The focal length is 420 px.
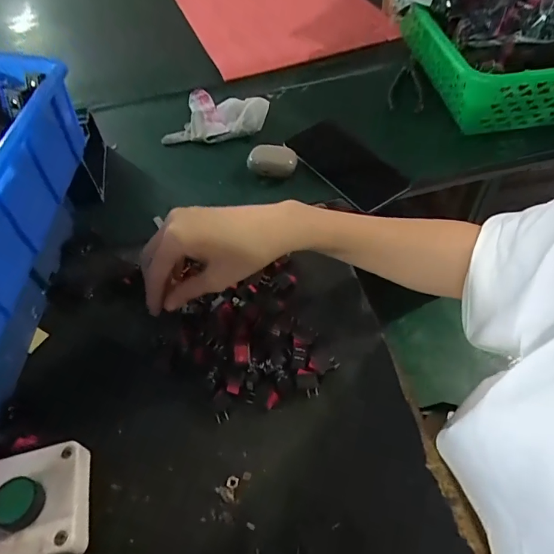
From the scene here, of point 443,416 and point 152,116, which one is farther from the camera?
point 152,116

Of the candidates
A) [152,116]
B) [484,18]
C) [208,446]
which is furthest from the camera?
[152,116]

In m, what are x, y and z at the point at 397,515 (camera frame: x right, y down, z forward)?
(0.086, 0.170, 0.298)

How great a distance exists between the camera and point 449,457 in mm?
311

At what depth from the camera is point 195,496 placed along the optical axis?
0.317 meters

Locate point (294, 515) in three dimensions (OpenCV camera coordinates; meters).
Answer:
(0.013, 0.171, 0.300)

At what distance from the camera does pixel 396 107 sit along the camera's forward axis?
578 mm

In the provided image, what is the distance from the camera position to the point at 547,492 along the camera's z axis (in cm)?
20.9

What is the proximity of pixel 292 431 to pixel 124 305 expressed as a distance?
19.7cm

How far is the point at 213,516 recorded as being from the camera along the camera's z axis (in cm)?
30.7

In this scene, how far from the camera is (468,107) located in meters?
0.506

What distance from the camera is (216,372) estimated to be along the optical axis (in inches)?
13.90

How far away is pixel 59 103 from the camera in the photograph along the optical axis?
347mm

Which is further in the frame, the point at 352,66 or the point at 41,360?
the point at 352,66

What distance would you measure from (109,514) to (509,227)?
370 mm

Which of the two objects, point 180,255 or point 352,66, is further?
point 352,66

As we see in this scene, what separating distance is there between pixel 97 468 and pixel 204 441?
0.089 meters

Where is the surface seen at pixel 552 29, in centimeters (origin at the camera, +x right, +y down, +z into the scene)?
(31.4, -28.2, 47.6)

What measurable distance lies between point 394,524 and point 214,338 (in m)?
0.196

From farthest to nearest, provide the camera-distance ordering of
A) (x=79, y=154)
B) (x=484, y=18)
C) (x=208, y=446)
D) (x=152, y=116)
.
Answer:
(x=152, y=116) > (x=484, y=18) > (x=79, y=154) > (x=208, y=446)

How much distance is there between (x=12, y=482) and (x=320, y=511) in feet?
0.674

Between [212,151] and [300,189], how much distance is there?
12.6cm

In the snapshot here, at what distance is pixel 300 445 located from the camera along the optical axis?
0.330m
